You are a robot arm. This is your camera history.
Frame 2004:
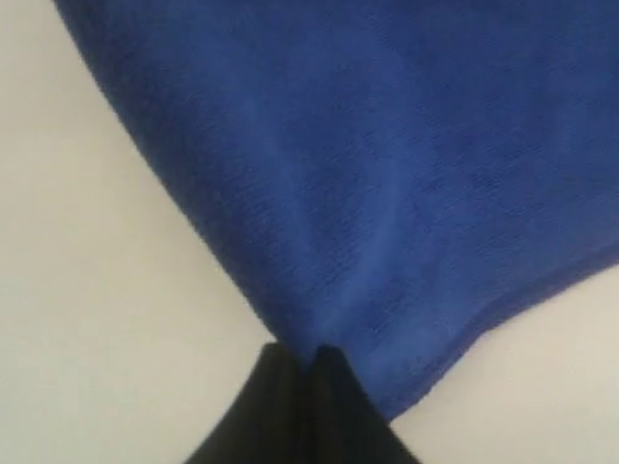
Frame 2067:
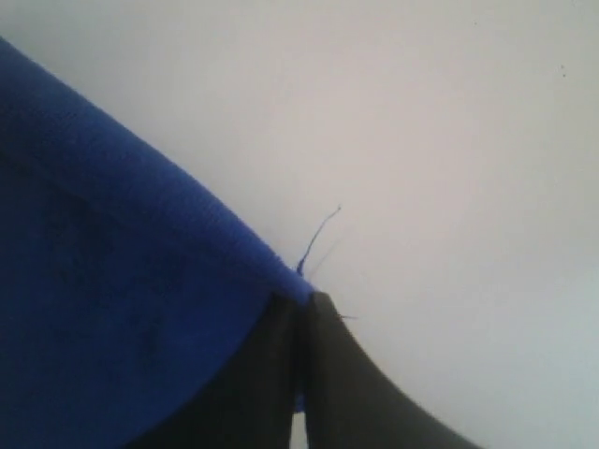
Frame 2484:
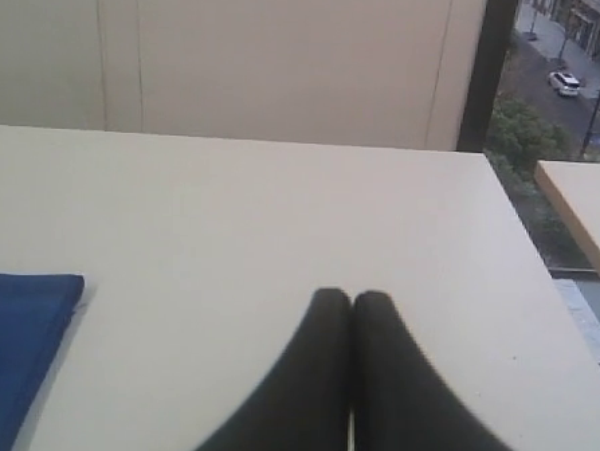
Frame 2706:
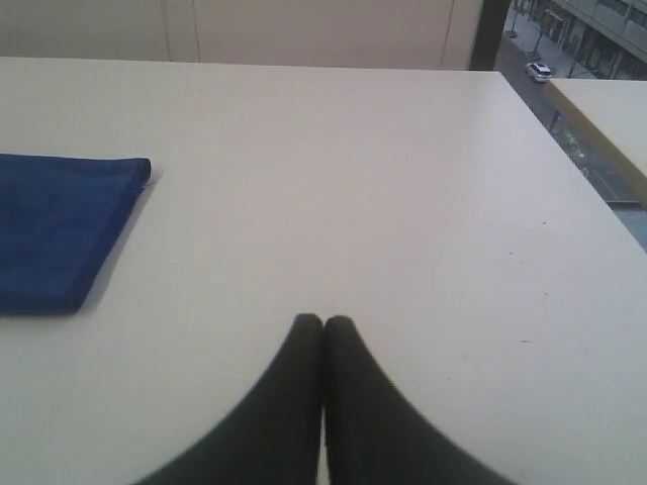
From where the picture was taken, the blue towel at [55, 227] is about 38.5 cm away.
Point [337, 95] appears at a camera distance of 62.6 cm.
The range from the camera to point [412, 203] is 44.1 cm.
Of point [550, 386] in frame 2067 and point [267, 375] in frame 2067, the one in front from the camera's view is point [267, 375] in frame 2067.
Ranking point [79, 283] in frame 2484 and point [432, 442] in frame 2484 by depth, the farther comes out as point [79, 283] in frame 2484.
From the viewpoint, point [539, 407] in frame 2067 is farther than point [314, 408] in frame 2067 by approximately 11.4 cm.
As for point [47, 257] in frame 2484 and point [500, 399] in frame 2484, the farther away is point [47, 257] in frame 2484.
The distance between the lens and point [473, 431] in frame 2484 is 7.7 cm.
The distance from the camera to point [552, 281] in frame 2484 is 61.8 cm.
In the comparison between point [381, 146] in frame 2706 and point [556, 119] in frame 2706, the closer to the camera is point [381, 146] in frame 2706.
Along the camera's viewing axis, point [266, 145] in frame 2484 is 81.9 cm out.
